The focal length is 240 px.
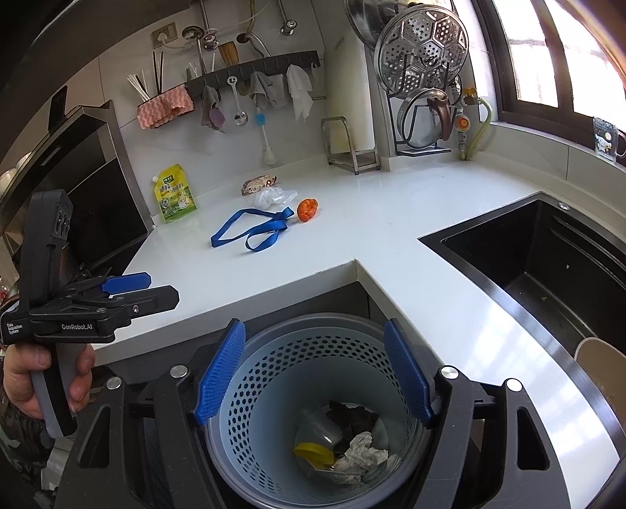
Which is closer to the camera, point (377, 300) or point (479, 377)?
point (479, 377)

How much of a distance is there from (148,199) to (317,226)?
26.36 inches

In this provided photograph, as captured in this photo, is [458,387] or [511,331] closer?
[458,387]

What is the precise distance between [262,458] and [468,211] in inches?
20.54

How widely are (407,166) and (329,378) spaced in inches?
22.69

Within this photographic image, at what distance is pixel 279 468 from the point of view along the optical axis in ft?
0.928

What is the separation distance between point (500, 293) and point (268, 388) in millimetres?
355

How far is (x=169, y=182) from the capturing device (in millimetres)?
667

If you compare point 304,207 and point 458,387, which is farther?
point 304,207

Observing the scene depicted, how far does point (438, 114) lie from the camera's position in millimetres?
432

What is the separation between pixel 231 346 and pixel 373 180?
55.6cm

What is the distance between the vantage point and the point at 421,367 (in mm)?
77

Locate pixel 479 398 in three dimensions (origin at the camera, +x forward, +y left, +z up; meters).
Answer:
(0.062, -0.059, -0.047)

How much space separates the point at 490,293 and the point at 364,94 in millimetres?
513

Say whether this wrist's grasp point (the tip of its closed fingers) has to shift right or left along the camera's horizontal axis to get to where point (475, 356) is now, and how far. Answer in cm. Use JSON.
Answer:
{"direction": "right", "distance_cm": 13.4}

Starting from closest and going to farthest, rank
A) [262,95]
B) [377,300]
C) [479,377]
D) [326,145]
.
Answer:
[479,377], [377,300], [262,95], [326,145]

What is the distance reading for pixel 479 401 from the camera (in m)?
0.061

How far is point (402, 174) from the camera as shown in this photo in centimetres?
56.7

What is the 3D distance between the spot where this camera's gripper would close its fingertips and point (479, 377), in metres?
0.140

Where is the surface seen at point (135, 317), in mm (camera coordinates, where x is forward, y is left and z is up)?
(131, 124, -35)

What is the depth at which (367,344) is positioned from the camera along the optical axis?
1.040 feet

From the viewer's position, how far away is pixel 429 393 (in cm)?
6.6

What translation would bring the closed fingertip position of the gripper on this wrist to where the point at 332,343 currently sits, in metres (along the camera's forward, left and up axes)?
(0.220, -0.027, -0.079)

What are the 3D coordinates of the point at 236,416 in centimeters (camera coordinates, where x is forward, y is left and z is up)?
(27.8, 10.9, -20.9)

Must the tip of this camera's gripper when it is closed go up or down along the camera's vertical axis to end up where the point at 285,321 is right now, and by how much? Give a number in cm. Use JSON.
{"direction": "down", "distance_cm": 4.0}

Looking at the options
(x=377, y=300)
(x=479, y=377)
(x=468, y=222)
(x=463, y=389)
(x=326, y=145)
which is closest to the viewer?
(x=463, y=389)

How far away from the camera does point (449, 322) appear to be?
193 mm
